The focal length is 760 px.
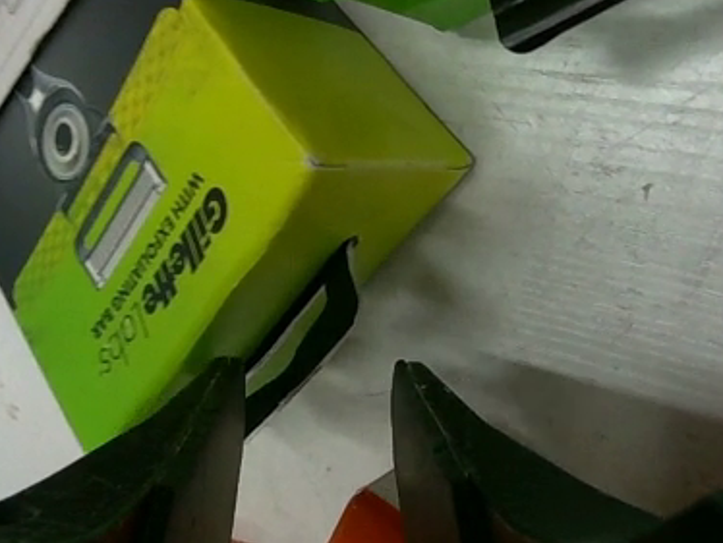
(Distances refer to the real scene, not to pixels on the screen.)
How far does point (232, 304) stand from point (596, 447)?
7.8cm

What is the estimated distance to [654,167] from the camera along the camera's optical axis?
0.144 metres

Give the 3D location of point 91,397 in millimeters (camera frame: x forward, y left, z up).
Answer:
(169, 61, -28)

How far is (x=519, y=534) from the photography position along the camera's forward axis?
0.202 feet

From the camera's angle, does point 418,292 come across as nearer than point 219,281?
No

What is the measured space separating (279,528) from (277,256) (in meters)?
0.105

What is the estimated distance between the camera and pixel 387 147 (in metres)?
0.143

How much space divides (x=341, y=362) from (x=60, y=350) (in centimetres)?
6.8

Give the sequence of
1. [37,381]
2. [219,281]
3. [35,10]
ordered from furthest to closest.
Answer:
1. [37,381]
2. [35,10]
3. [219,281]

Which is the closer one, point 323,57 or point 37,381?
point 323,57

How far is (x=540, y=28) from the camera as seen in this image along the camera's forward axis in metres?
0.124

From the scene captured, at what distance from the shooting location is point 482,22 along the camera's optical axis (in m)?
0.162

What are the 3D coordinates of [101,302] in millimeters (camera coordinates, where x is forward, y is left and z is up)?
(164, 57, -7)

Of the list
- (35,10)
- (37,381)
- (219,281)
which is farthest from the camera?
(37,381)

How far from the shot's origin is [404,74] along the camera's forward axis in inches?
6.87

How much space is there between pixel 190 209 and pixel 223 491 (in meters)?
0.055

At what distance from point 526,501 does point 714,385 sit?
7.9 cm

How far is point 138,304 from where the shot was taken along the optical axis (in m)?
0.157

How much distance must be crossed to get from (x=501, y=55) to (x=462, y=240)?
0.132ft

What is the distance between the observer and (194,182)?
0.470 ft

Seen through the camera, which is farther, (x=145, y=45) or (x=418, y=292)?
(x=418, y=292)

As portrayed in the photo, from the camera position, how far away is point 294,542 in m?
0.209

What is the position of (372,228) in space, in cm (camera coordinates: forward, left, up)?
(15.6, -0.2, 0.9)
